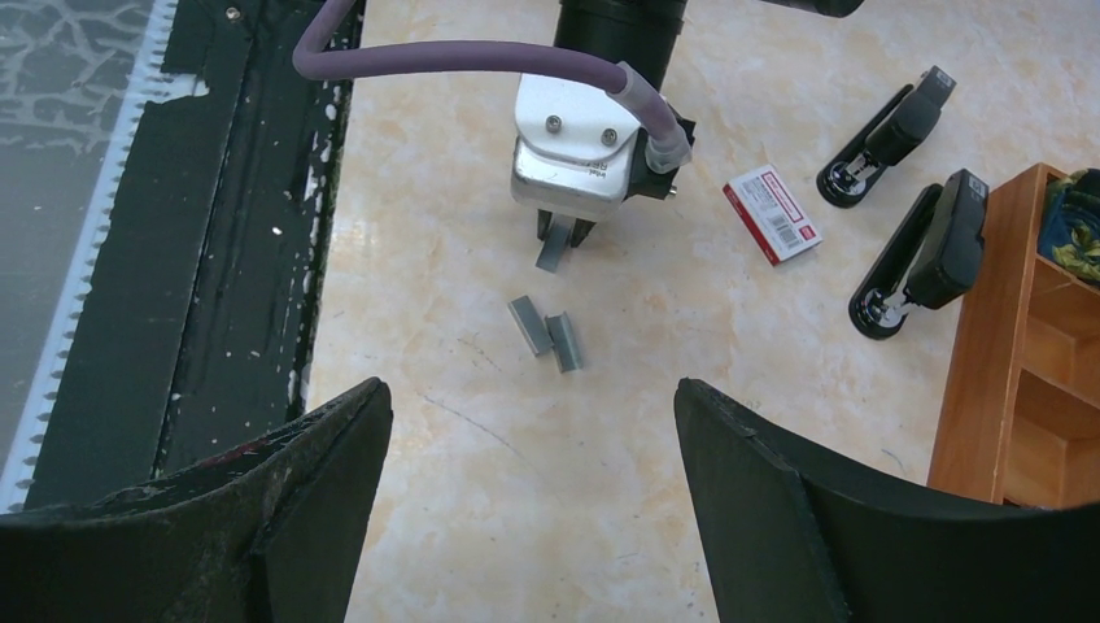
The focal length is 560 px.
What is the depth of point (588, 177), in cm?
19.5
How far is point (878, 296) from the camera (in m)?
0.384
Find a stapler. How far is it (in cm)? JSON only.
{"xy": [937, 239], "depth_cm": 35.2}
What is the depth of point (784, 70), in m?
0.460
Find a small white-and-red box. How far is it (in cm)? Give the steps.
Pixel: (785, 232)
Endpoints: (746, 174), (798, 252)
Span in pixels = sqrt((798 - 746)**2 + (252 - 174)**2) = 94 px
Physical span ~ 6.7 cm
Depth = focal length * physical span / span in pixels = 560 * 6.7 / 94 = 39.9 cm
